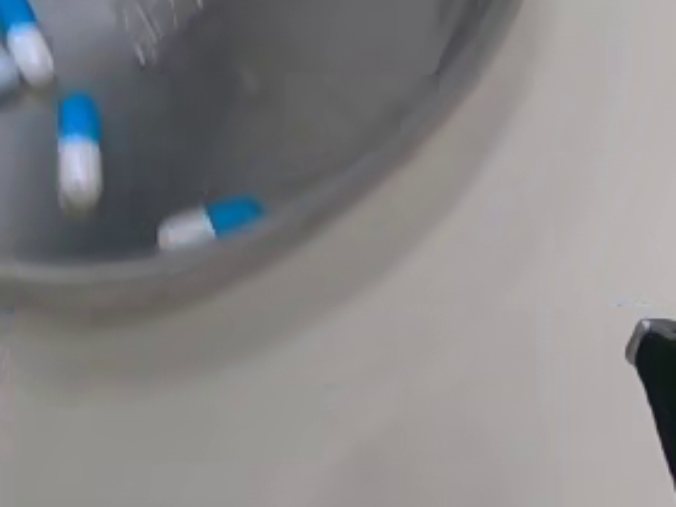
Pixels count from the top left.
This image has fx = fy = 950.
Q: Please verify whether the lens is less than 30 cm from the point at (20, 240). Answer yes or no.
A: yes
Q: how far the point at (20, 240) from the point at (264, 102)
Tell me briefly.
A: About 5.6 cm apart.
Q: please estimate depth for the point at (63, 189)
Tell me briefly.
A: Somewhere near 16.7 cm.
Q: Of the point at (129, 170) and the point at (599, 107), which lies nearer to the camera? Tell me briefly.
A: The point at (129, 170) is closest.
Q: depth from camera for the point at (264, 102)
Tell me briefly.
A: It's about 18.8 cm away.
